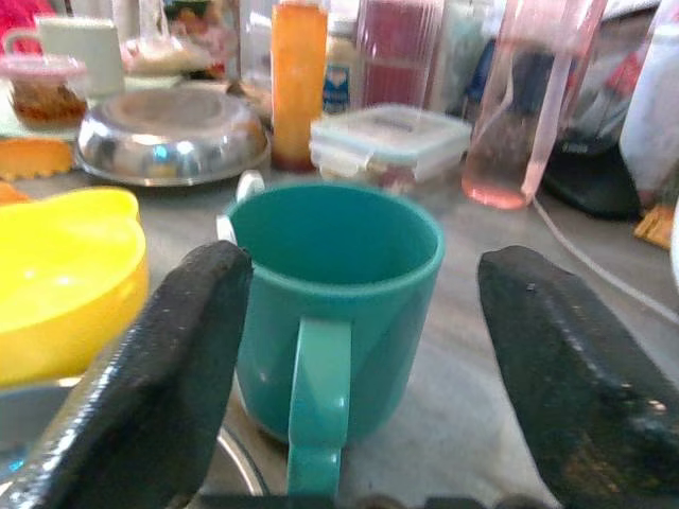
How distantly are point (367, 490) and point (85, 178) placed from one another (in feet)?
1.181

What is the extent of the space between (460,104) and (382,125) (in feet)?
0.604

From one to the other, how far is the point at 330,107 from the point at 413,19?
0.146 m

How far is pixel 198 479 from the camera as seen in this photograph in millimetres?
71

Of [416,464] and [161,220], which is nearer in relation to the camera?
[416,464]

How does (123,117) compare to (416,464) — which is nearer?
(416,464)

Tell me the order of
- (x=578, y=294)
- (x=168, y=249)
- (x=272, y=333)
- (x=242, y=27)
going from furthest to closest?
(x=242, y=27) → (x=168, y=249) → (x=272, y=333) → (x=578, y=294)

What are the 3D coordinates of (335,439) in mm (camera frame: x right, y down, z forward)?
(-1, 50, 112)

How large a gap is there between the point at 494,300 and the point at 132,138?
0.341 metres

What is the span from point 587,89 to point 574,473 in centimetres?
44.3

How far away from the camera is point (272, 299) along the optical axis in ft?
0.411

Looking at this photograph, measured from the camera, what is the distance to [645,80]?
1.235ft

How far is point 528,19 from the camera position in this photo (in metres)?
0.336

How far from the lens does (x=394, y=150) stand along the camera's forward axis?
339mm

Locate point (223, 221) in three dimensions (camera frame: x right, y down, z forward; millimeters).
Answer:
(-37, -9, 140)

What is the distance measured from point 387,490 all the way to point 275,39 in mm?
360

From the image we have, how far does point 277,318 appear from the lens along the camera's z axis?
0.128 meters

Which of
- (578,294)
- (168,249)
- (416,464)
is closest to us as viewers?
(578,294)

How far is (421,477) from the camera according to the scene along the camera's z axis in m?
0.168

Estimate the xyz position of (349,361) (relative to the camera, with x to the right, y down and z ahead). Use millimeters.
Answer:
(3, 31, 116)

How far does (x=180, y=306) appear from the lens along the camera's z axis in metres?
0.066

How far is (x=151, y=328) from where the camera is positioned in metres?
0.062

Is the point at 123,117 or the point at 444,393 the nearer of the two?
the point at 444,393
